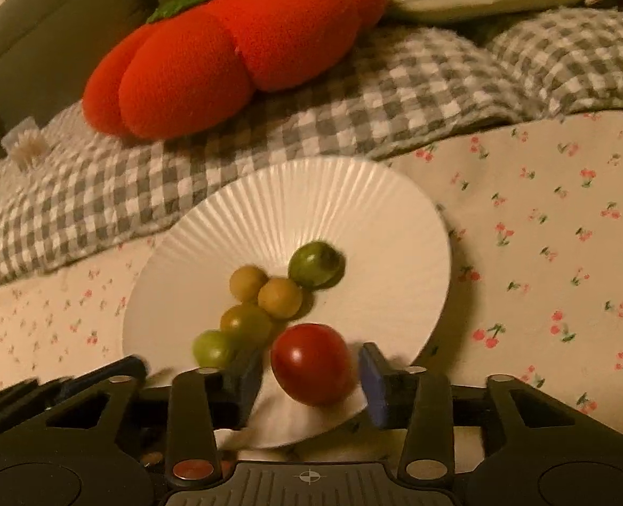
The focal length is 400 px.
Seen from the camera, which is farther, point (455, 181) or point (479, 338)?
point (455, 181)

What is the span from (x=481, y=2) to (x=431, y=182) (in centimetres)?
28.1

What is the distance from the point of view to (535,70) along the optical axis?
32.5 cm

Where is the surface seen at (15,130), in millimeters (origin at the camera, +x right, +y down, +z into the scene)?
(-496, -207, 509)

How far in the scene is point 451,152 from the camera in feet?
0.932

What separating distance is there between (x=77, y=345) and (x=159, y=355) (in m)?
0.141

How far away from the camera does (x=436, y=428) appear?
0.069 meters

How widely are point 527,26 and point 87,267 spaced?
567mm

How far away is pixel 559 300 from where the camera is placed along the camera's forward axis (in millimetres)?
197

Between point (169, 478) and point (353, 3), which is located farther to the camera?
point (353, 3)

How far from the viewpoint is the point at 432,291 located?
7.53 inches

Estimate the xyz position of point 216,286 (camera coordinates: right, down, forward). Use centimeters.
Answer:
(-6.8, 2.4, 28.0)

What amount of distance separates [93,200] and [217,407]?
370 millimetres

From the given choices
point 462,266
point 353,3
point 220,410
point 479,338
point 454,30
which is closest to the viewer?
point 220,410

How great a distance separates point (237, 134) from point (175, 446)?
33.2cm

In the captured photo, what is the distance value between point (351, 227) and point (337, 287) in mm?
42

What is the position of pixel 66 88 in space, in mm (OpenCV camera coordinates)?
(-592, -399, 771)

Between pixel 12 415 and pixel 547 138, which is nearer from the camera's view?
pixel 12 415

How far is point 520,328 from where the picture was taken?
7.72 inches

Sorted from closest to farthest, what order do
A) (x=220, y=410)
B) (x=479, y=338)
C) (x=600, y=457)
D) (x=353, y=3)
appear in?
(x=600, y=457), (x=220, y=410), (x=479, y=338), (x=353, y=3)

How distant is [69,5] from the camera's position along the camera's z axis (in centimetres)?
68.0

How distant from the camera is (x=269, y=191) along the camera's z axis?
30.3 centimetres

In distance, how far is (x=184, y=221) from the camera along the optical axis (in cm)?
30.2
